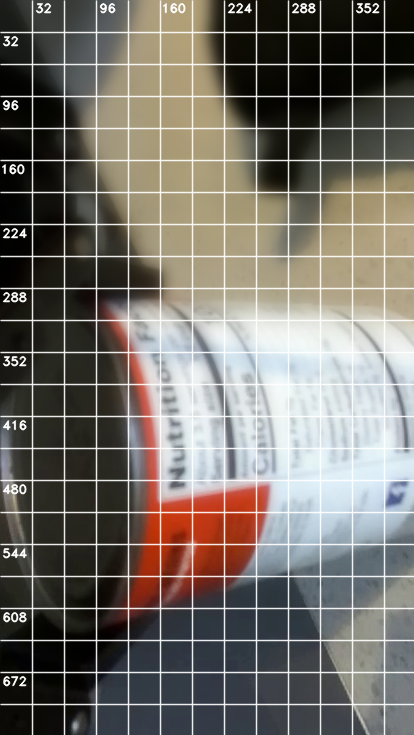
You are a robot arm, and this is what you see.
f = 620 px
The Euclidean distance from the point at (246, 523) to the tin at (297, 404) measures 2.8 centimeters.
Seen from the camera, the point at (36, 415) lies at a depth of 15.3 centimeters.
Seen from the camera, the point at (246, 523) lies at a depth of 13.3 centimeters.
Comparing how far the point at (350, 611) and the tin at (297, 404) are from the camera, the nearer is the tin at (297, 404).
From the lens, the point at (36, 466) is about 15.3 centimeters away.
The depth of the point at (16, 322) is 9.1 centimeters.
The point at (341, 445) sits 14.6 centimeters from the camera.
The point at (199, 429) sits 12.5 centimeters from the camera.
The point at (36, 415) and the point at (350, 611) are 15.9 centimeters apart.
